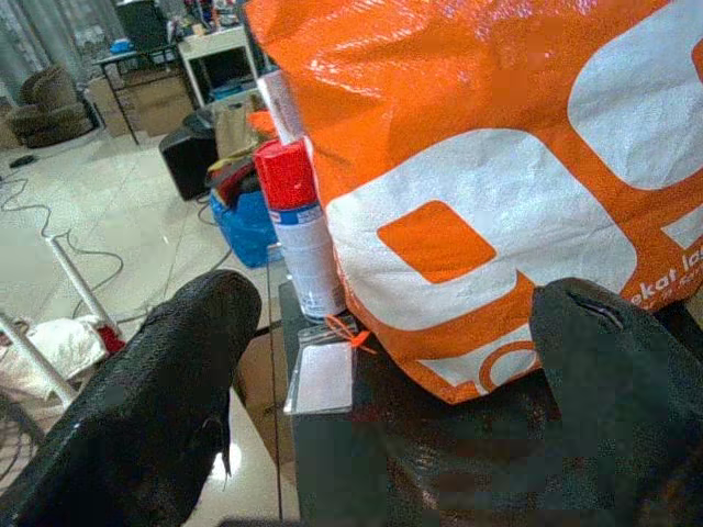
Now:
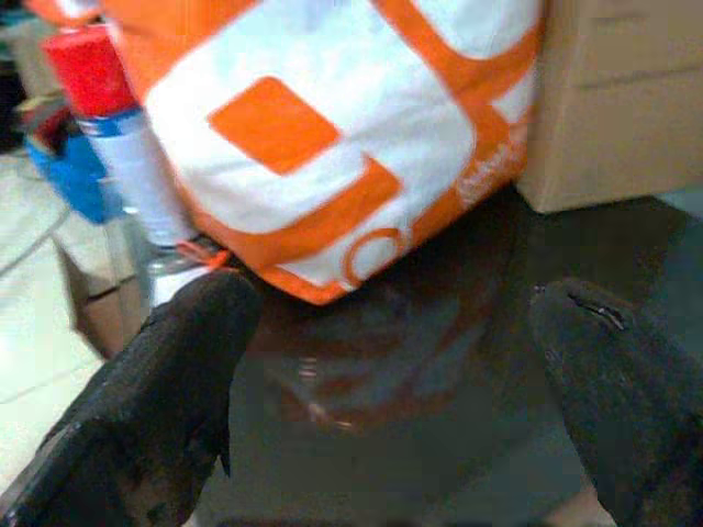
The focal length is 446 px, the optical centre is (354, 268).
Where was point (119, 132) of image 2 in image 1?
[296, 221]
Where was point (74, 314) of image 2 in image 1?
hidden
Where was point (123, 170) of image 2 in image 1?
[293, 252]
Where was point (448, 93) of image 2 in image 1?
[614, 220]
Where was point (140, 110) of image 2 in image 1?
[316, 204]
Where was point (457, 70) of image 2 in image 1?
[625, 200]
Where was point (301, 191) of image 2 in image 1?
[450, 300]
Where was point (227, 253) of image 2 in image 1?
[368, 333]
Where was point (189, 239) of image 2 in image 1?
[335, 314]
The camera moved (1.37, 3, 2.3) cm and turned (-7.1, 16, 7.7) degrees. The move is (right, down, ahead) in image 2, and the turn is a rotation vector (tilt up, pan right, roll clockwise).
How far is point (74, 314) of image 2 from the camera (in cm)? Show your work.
Match in image 1: hidden, so can't triangulate
Estimated depth ≈ 72.2 cm
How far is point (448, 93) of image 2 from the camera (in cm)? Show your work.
Match in image 1: (614, 220)
Lens distortion: small
Corrected for the turn = (614, 220) rotated by (7.1, -16, -7.7) degrees = (460, 147)
Parallax in y = 147 - 93 = 54 px
Pixels from centre = 147 - 268 = -121 px
Depth = (focal length · move down - pixels from centre · move ahead) / parallax = (446 · 3 - (-121) · 2.3) / 54 = (1338 - (-278.3)) / 54 = 1616.3 / 54 = 29.9 cm
